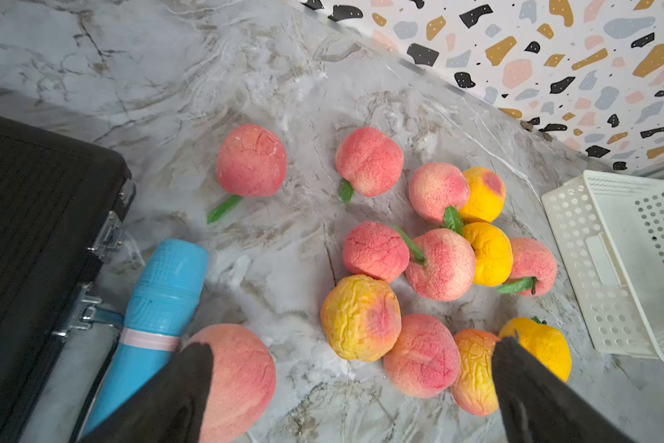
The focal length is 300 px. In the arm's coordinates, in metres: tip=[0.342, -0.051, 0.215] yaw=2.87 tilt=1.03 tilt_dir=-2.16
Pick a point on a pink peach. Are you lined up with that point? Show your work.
Pink peach: pixel (436, 186)
Where the gripper would land if it went straight down: (255, 354)
Offset right in the picture ≈ 0.179 m
Offset up in the picture ≈ 0.157 m
Picture right, in the arm's axes = (cos(yaw), sin(yaw)) = (cos(2.87), sin(2.87)) = (-0.963, 0.268)
Picture up, in the arm's axes = (-sin(yaw), cos(yaw)) = (-0.268, -0.963)
Move = offset right × picture right + offset up × picture up = 0.179 × (-0.963, 0.268) + 0.157 × (-0.268, -0.963) = (-0.214, -0.103) m
Goal = tip + move = (0.342, -0.051) + (-0.214, -0.103) = (0.128, -0.154) m
Distance to move = √((-0.214)² + (-0.103)²) = 0.237 m
Lined up (within 0.02 m)? 0.237 ≥ 0.02, so no
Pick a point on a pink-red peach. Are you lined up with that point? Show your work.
Pink-red peach: pixel (253, 159)
Where the gripper would land if it went straight down: (255, 354)
Offset right in the picture ≈ -0.021 m
Offset up in the picture ≈ 0.142 m
Picture right, in the arm's axes = (cos(yaw), sin(yaw)) = (cos(2.87), sin(2.87)) = (-0.963, 0.268)
Picture up, in the arm's axes = (-sin(yaw), cos(yaw)) = (-0.268, -0.963)
Move = offset right × picture right + offset up × picture up = -0.021 × (-0.963, 0.268) + 0.142 × (-0.268, -0.963) = (-0.018, -0.142) m
Goal = tip + move = (0.342, -0.051) + (-0.018, -0.142) = (0.324, -0.193) m
Distance to move = √((-0.018)² + (-0.142)²) = 0.143 m
Lined up (within 0.02 m)? 0.143 ≥ 0.02, so no
